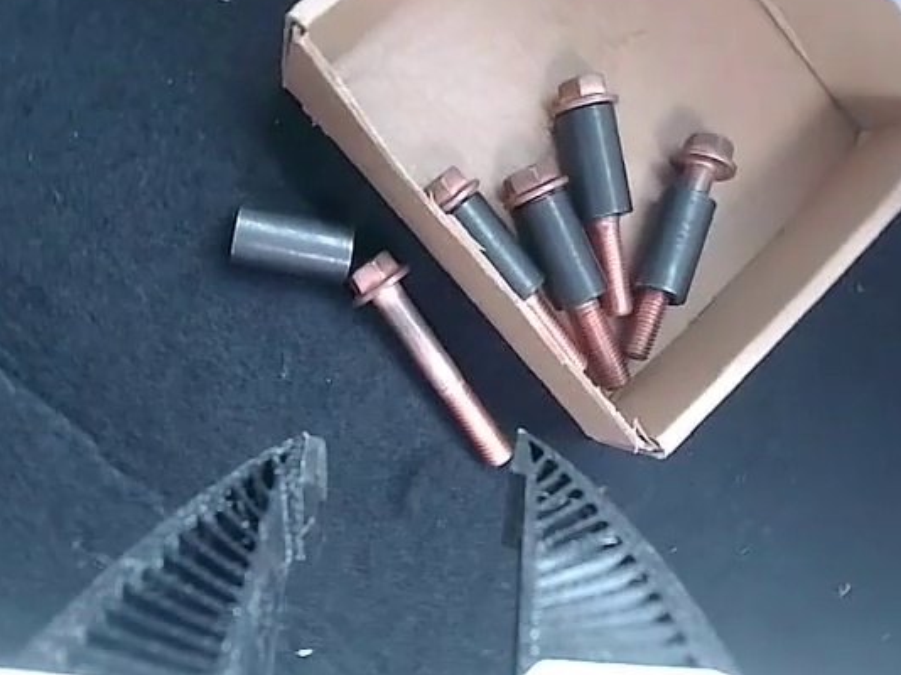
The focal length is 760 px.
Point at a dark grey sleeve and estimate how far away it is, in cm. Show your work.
Location: (289, 243)
Edges: (231, 232), (351, 256)
Apparent span = sqrt((351 - 231)**2 + (256 - 232)**2) = 122 px
Actual span ~ 3.5 cm
Distance = focal length * actual span / apparent span = 760 * 3.5 / 122 = 21.8 cm
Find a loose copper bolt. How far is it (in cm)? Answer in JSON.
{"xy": [431, 361], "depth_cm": 23.3}
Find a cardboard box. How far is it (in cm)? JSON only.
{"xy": [635, 24], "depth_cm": 25.2}
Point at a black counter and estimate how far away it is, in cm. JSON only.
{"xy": [12, 134], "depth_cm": 22.1}
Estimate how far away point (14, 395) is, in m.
0.22
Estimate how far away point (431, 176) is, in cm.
23.9
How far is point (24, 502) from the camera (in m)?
0.22
